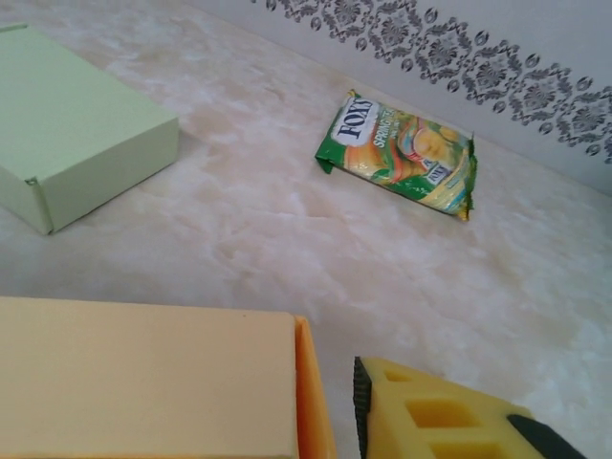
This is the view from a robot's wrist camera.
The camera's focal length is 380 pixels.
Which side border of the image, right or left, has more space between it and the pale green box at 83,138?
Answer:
right
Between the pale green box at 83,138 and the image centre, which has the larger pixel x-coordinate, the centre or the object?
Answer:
the centre
